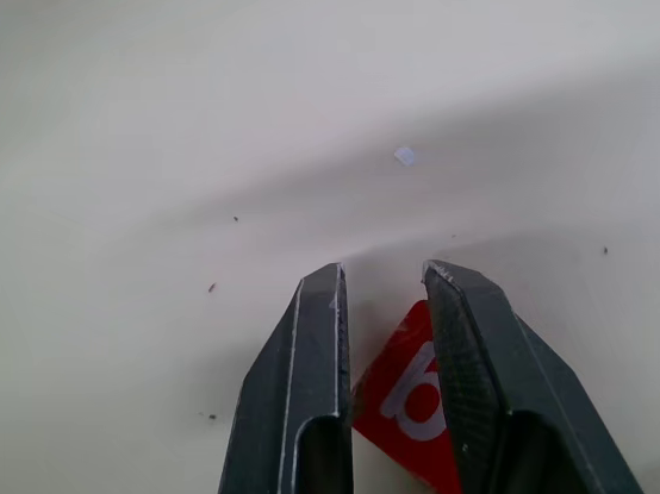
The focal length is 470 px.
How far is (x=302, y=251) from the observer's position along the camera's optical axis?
115 mm

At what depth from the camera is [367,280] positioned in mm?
112

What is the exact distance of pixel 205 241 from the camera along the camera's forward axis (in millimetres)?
117

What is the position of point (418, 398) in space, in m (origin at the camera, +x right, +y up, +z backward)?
(0.018, -0.031, -0.094)

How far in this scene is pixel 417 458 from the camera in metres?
0.09

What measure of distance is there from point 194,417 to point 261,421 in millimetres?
47

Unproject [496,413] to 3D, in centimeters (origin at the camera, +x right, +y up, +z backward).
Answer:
(2.2, -2.2, -6.0)

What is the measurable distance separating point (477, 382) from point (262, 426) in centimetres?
3.0

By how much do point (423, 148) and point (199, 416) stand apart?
0.09 metres

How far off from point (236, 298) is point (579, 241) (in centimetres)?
8.4

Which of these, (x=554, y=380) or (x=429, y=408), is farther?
(x=429, y=408)

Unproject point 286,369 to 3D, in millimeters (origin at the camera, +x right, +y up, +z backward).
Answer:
(-6, -17, -66)

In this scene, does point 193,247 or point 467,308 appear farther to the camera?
point 193,247

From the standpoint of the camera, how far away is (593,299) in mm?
108

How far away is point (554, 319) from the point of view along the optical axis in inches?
4.18

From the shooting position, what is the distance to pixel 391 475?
0.316ft

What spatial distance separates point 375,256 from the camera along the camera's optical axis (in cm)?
11.4

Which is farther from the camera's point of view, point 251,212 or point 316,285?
point 251,212

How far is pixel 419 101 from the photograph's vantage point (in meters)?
0.13

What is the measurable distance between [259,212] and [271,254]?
0.039 ft
